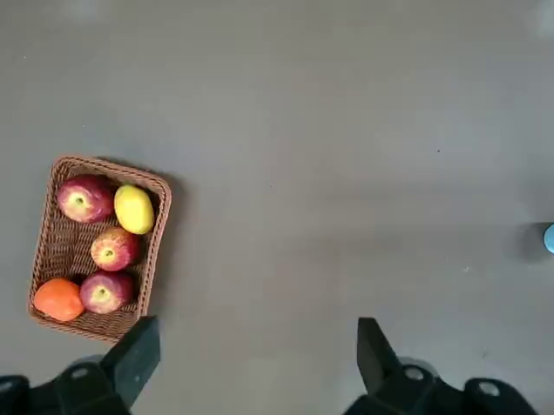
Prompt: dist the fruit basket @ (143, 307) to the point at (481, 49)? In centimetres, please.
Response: About 72 cm.

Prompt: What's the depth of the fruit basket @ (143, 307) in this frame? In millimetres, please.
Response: 563 mm or so.

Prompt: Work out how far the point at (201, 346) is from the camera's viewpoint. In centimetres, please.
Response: The point at (201, 346) sits about 63 cm away.

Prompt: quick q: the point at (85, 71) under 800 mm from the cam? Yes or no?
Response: Yes

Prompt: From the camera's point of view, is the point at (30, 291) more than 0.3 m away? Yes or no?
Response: Yes

